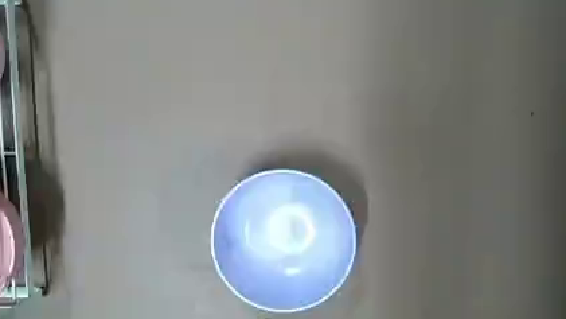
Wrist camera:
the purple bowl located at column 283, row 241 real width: 13.8cm.
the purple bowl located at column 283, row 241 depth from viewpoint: 53.7cm.
